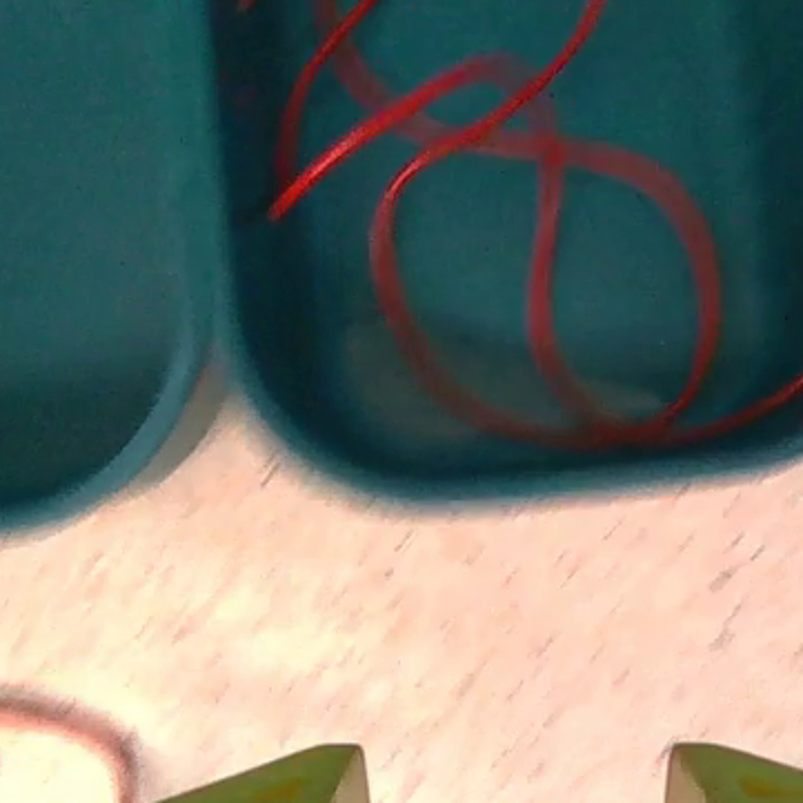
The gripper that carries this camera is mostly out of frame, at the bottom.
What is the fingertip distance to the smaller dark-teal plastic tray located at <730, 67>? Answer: approx. 24.3 centimeters
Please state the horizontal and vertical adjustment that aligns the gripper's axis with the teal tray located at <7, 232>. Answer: left: 15.0 centimeters, up: 2.1 centimeters
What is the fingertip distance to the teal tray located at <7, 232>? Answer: approx. 24.4 centimeters
